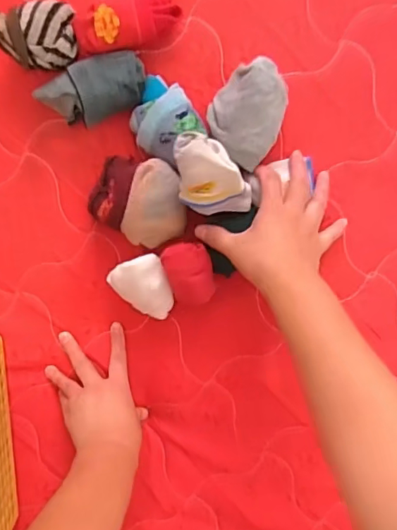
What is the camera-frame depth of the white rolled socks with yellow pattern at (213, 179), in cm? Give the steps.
Opposite edges: (206, 135), (206, 216)
Physical span across the view ≈ 7.7 cm
Span in the image = 216 - 135 = 81 px
Focal length ≈ 490 px
Depth = focal length · physical span / span in the image = 490 · 7.7 / 81 = 46.6 cm
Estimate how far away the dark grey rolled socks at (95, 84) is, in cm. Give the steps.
Opposite edges: (35, 99), (141, 59)
Physical span across the view ≈ 11.3 cm
Span in the image = √((141 - 35)² + (99 - 59)²) = 113 px
Depth = focal length · physical span / span in the image = 490 · 11.3 / 113 = 49.0 cm
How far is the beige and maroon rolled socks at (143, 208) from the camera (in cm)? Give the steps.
Opposite edges: (88, 208), (185, 208)
Physical span across the view ≈ 10.3 cm
Span in the image = 185 - 88 = 97 px
Depth = focal length · physical span / span in the image = 490 · 10.3 / 97 = 52.0 cm
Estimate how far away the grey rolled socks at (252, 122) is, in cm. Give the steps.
Opposite edges: (276, 65), (217, 141)
Physical span across the view ≈ 9.6 cm
Span in the image = √((276 - 217)² + (141 - 65)²) = 96 px
Depth = focal length · physical span / span in the image = 490 · 9.6 / 96 = 49.0 cm
